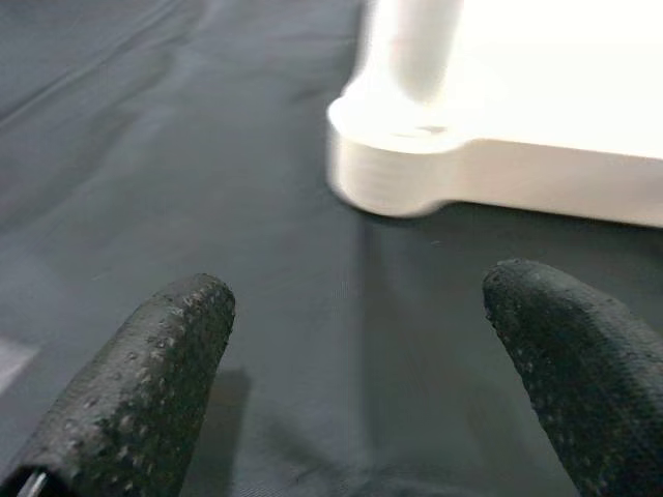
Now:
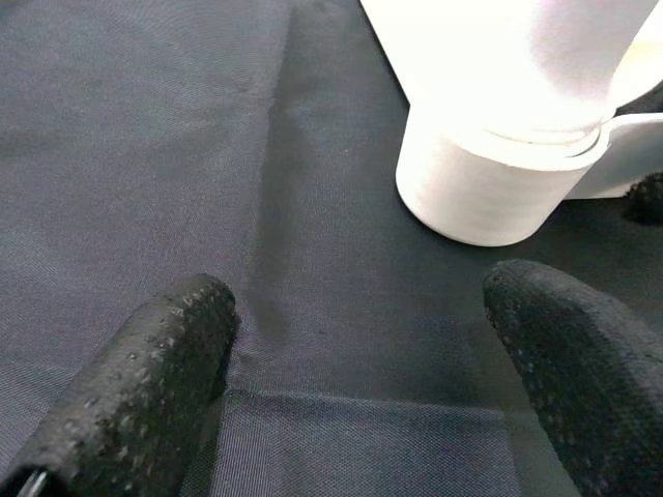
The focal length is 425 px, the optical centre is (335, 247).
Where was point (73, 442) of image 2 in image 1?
on the gripper
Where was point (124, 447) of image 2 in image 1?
on the gripper
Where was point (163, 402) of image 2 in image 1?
on the gripper
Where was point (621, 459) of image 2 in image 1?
on the gripper
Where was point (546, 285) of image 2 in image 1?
on the gripper
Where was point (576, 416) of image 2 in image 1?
on the gripper
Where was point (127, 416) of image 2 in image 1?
on the gripper
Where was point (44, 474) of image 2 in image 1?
on the gripper
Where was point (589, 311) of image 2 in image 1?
on the gripper
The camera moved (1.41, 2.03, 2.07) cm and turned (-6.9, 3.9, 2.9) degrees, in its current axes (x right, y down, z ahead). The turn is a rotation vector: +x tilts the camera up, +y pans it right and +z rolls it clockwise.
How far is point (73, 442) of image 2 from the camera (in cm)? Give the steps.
In image 1: it moves with the camera, so can't triangulate
Depth ≈ 5.3 cm
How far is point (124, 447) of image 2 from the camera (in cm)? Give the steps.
In image 1: it moves with the camera, so can't triangulate
Depth ≈ 5.8 cm
